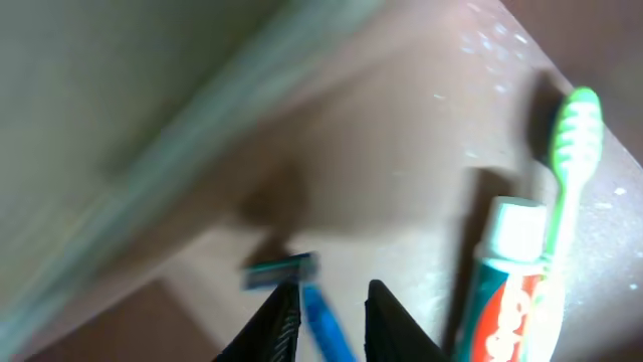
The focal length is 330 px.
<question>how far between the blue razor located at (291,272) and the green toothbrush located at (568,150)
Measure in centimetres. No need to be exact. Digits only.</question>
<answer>11</answer>
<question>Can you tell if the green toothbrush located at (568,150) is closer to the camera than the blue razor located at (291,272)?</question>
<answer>Yes</answer>
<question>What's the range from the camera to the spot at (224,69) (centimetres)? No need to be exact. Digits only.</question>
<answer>14</answer>
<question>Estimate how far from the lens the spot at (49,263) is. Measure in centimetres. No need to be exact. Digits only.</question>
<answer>17</answer>
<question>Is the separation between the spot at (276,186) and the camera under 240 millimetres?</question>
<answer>Yes</answer>
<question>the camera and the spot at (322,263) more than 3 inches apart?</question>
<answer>Yes</answer>
